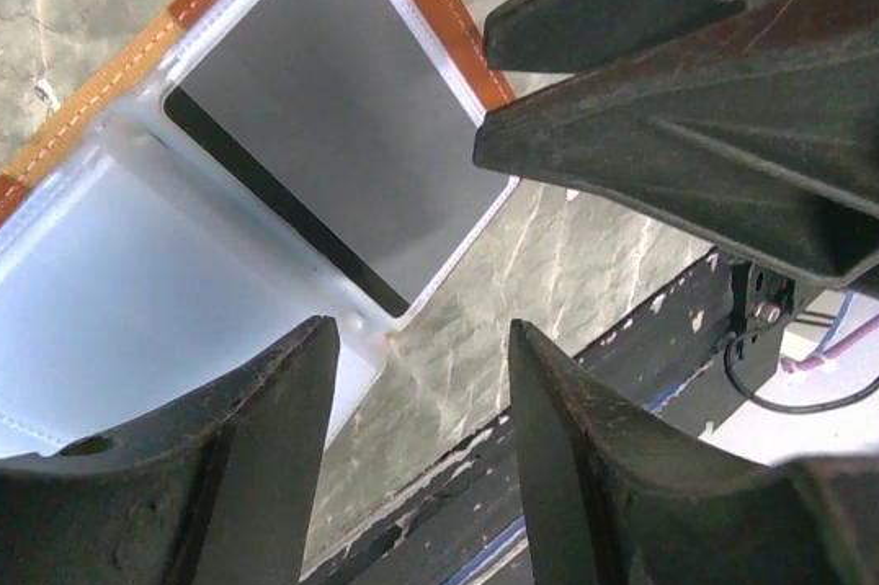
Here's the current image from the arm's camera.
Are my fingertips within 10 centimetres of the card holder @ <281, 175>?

yep

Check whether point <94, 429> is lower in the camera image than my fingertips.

yep

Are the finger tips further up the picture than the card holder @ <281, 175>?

nope

